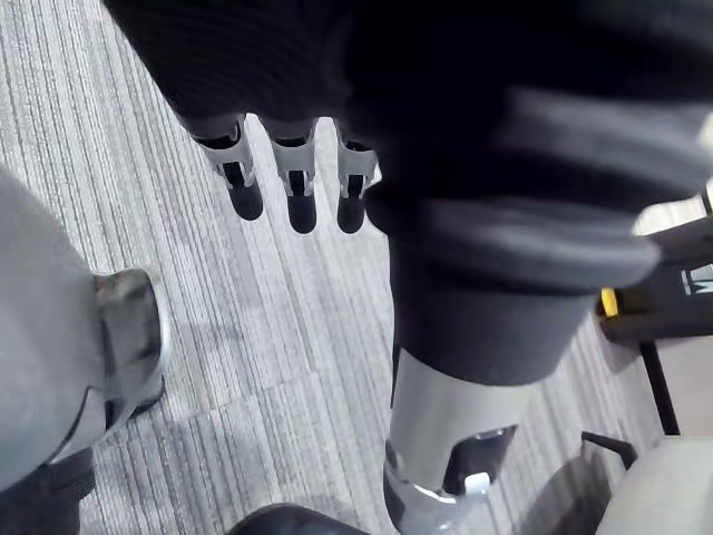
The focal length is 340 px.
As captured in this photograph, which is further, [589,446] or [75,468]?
[589,446]

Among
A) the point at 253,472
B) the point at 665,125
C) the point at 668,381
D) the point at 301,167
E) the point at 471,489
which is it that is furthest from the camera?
the point at 668,381

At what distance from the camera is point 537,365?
0.224 feet

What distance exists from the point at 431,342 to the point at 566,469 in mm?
874

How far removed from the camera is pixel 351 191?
0.140 metres

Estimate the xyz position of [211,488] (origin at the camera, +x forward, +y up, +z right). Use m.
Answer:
(0.350, -0.220, -0.159)

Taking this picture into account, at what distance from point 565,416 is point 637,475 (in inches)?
6.33

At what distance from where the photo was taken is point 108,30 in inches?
15.20

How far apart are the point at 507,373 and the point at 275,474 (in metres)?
0.403

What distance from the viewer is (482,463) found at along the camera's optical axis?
0.081 m

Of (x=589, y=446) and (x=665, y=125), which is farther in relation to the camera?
(x=589, y=446)

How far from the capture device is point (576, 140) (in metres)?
0.046

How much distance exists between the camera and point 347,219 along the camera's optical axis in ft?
0.530

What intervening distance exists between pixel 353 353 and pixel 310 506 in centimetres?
18.8

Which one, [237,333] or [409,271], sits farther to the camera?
[237,333]

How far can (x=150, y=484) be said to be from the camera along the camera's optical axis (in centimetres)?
32.5

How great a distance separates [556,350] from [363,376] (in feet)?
1.408

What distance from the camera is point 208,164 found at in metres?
0.420

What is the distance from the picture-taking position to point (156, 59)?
6.3 cm

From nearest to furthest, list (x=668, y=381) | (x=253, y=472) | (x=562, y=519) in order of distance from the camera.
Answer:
(x=253, y=472) → (x=562, y=519) → (x=668, y=381)

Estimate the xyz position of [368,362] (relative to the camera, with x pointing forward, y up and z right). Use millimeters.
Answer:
(486, -123, 7)

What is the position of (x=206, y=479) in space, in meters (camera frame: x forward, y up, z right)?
(0.350, -0.211, -0.164)

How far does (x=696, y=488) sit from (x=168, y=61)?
80.2 cm
